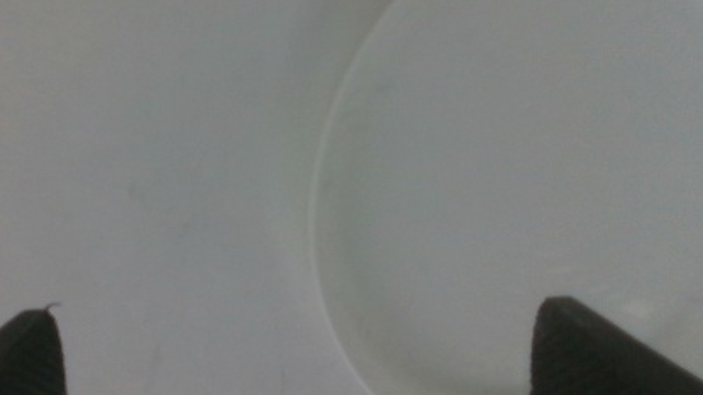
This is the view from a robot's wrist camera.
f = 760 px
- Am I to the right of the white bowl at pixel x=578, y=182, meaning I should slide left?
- Nope.
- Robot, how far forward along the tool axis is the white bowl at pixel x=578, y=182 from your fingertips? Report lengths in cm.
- Approximately 13.7 cm.
